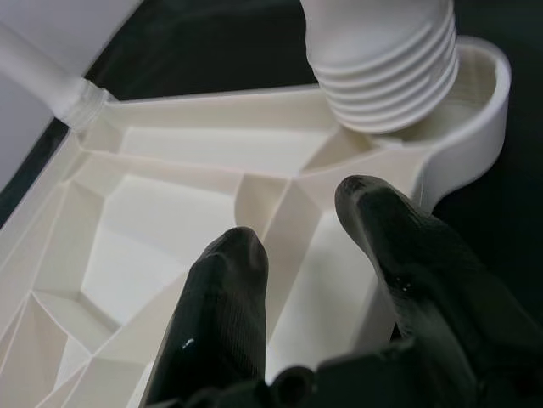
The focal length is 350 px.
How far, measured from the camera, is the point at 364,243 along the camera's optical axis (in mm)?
79

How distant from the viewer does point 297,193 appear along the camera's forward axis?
157 millimetres

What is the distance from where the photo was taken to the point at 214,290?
0.068 meters

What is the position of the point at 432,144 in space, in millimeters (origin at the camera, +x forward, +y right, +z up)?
(121, 55, 20)

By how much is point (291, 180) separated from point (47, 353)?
0.176 metres

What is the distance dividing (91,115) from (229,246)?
29.8 cm

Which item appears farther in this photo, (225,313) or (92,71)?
(92,71)

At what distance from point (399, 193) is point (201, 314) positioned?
5.2 centimetres

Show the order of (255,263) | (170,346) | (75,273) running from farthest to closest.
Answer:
(75,273) → (255,263) → (170,346)

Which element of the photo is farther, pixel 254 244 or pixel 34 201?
pixel 34 201

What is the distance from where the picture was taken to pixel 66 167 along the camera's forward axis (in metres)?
0.299

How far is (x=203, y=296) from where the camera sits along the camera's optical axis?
6.6 centimetres

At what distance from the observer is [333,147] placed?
6.47 inches

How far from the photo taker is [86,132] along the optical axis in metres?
0.316

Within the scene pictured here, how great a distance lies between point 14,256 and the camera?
10.17 inches

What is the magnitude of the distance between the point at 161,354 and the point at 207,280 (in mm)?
16

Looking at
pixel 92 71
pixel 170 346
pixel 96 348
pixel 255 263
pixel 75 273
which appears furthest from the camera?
pixel 92 71

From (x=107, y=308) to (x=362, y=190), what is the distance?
7.93 inches

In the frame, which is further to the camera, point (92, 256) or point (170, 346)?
point (92, 256)

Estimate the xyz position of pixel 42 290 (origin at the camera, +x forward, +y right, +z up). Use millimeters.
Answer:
(235, -158, -59)

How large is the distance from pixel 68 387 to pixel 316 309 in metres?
0.116

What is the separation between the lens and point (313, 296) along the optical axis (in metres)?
0.143

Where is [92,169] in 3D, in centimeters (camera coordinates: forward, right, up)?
(29.5, -15.6, 2.9)
